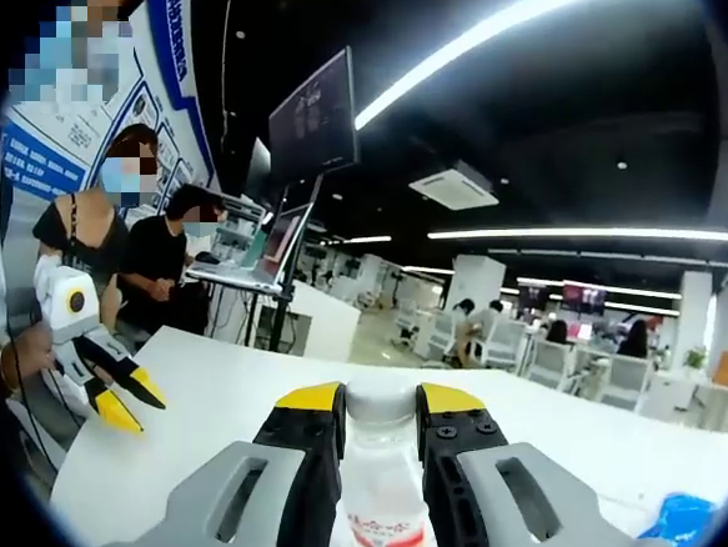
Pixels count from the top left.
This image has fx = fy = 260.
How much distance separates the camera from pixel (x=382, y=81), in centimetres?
That's 208.4cm.

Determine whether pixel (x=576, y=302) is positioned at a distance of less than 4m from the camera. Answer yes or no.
yes

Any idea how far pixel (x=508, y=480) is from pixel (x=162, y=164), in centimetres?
I'd say 348.2cm.

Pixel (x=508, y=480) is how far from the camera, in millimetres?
It's about 42mm away.

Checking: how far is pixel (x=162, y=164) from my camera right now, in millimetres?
That's 2228mm.

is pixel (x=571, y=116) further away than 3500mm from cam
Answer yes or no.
no

